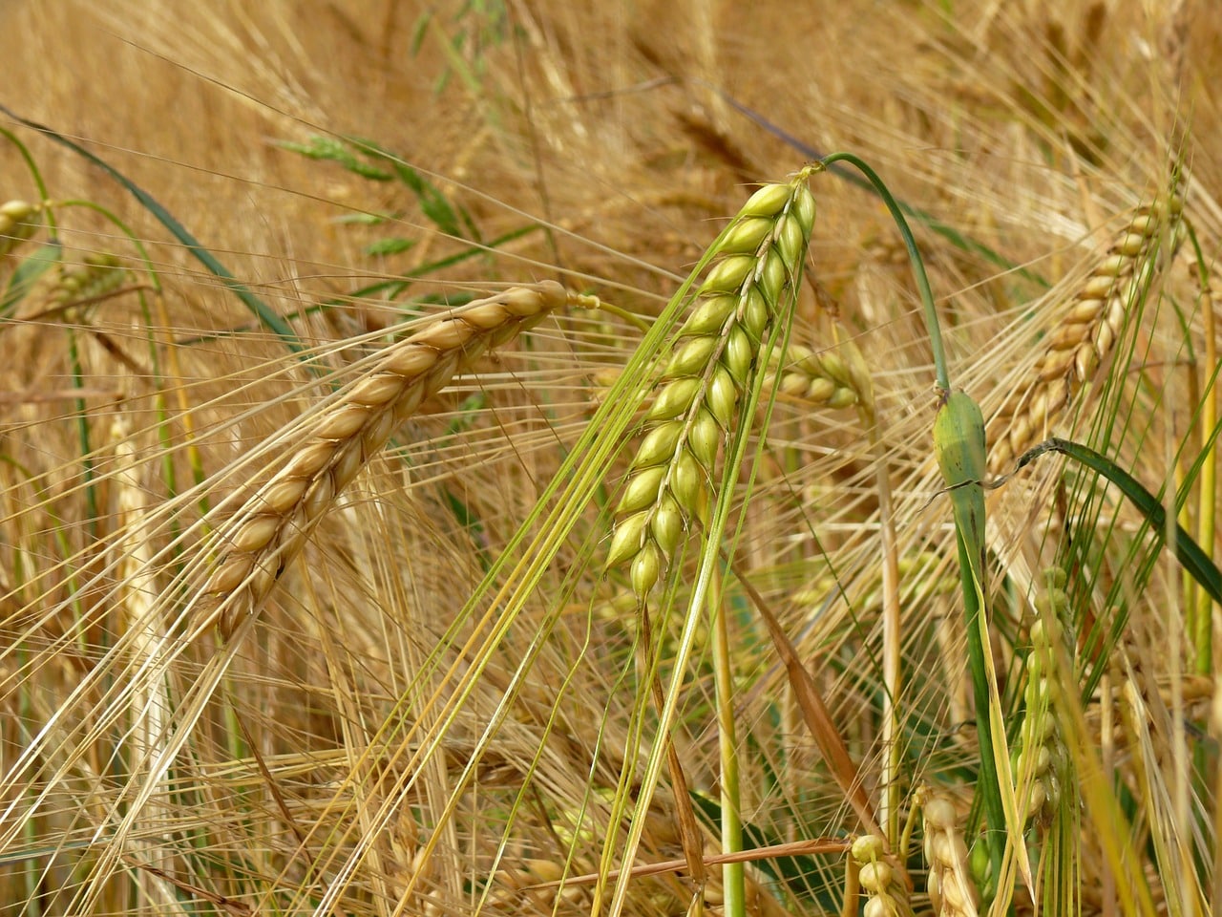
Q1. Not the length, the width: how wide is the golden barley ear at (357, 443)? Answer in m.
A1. 0.012

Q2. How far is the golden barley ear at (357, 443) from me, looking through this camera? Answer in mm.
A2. 281

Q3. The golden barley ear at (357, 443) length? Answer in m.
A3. 0.083

